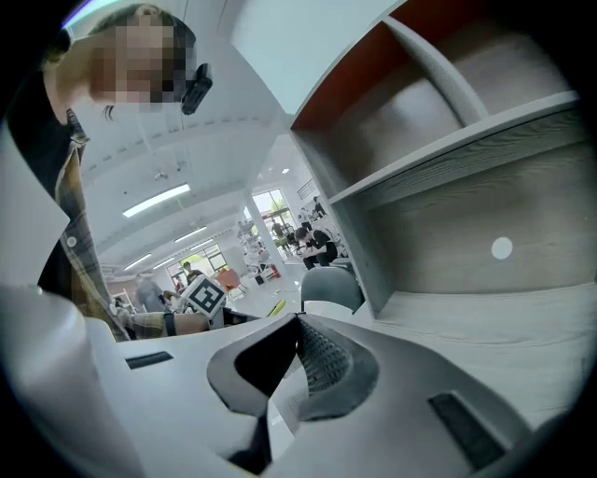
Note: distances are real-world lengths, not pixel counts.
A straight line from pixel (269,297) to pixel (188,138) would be 3.08 m long.
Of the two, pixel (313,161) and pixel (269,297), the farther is pixel (269,297).
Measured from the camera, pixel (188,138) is 1.35 m away.
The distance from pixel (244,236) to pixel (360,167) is 4.08 m.
